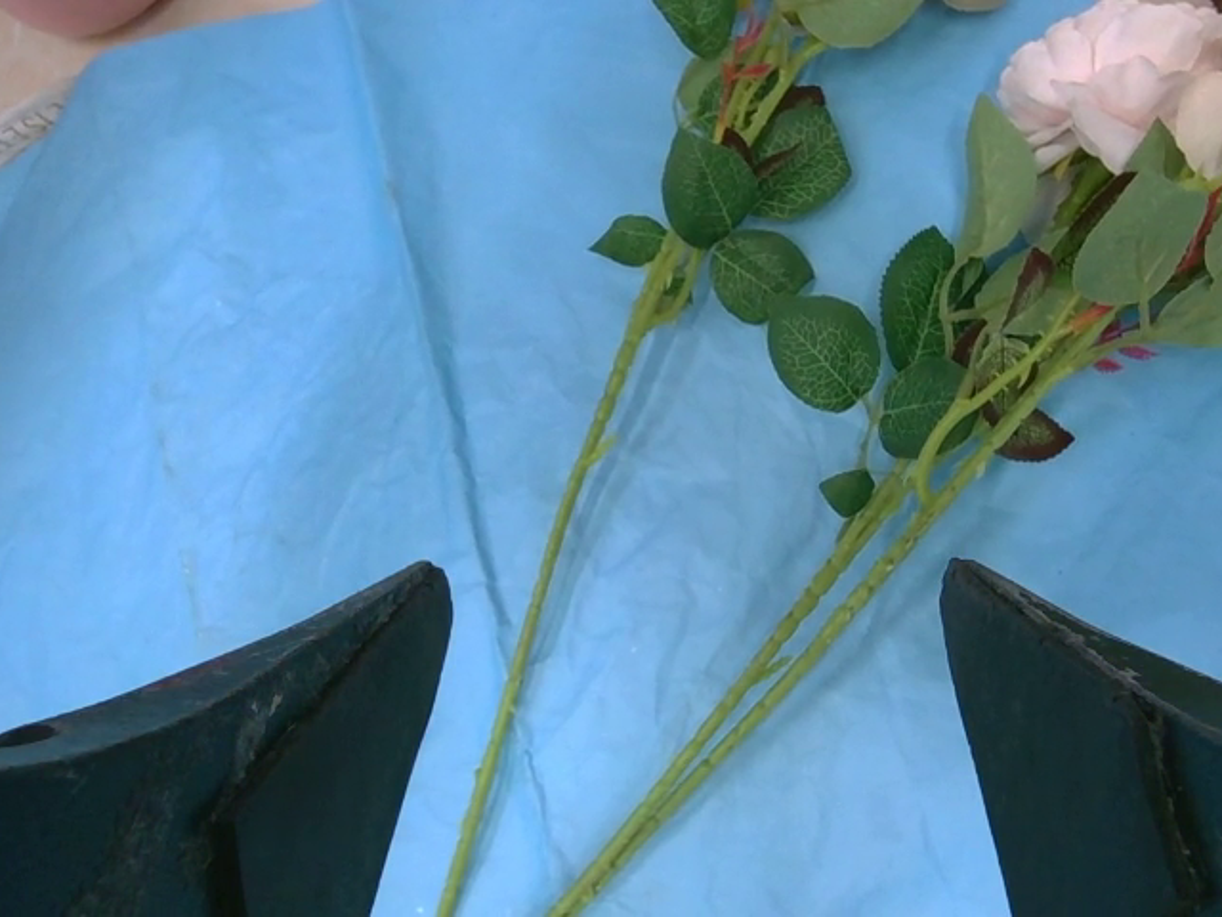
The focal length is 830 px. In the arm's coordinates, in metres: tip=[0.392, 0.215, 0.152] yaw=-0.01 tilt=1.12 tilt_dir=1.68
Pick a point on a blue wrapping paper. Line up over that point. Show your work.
Blue wrapping paper: at (285, 306)
Going straight down, the gripper lands at: (792, 613)
Gap right in the image ~ -0.211 m
Gap up in the image ~ 0.128 m
Image right, in the arm's axes = (cos(yaw), sin(yaw)) = (cos(-0.01), sin(-0.01)) = (1.000, -0.010)
Image up, in the arm's axes = (-sin(yaw), cos(yaw)) = (0.010, 1.000)
Move = gap right * image right + gap up * image up = -0.211 * (1.000, -0.010) + 0.128 * (0.010, 1.000) = (-0.210, 0.130) m
Target = tip + move = (0.392, 0.215) + (-0.210, 0.130) = (0.182, 0.345) m
Distance to move = sqrt((-0.210)**2 + 0.130**2) = 0.247 m
Lined up before the move (within 0.02 m)? 0.247 >= 0.02, so no
